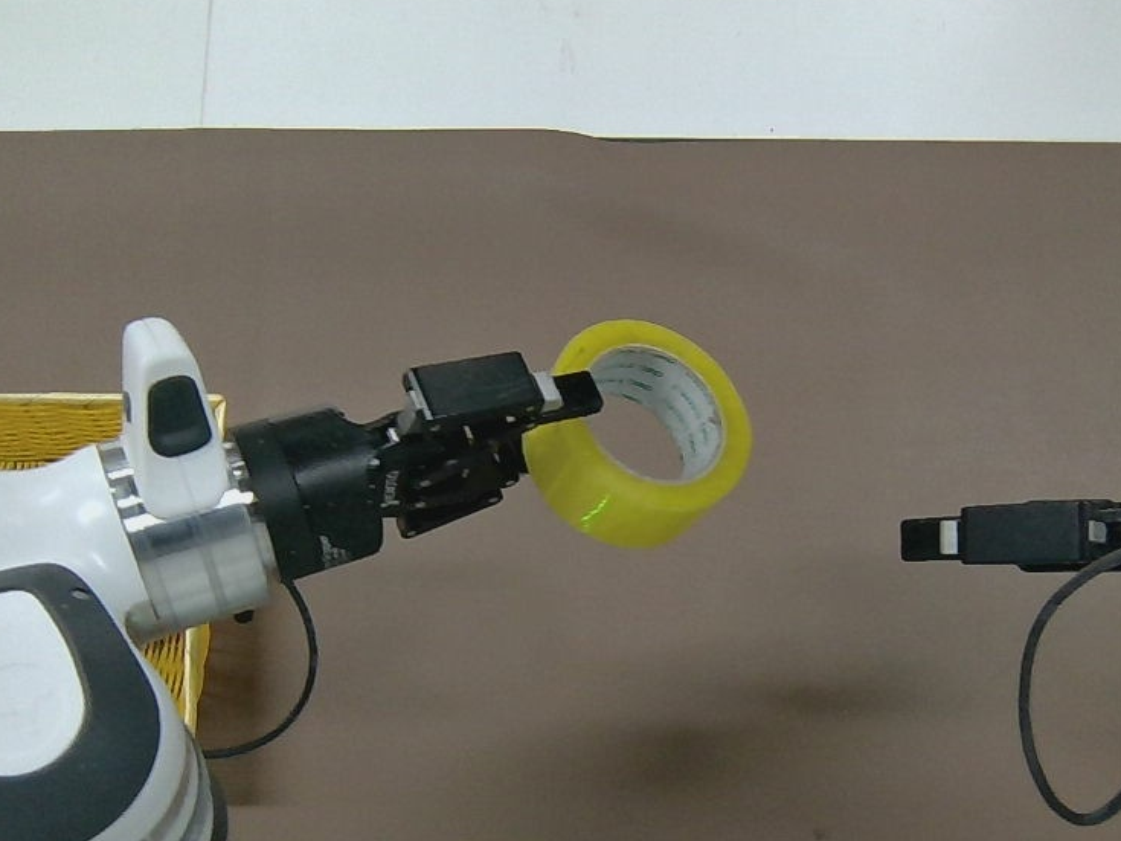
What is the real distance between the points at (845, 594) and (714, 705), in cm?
14.6
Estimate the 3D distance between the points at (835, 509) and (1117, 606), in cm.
25.1
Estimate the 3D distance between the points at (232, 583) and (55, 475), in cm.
8.3
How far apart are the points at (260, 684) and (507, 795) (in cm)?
22.3
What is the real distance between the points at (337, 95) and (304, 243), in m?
0.140
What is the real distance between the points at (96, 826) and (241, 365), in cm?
59.5
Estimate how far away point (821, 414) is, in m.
0.895
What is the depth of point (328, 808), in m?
0.849
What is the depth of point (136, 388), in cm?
42.5
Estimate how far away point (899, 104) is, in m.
0.942
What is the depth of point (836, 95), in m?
0.941
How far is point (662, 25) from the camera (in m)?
0.955
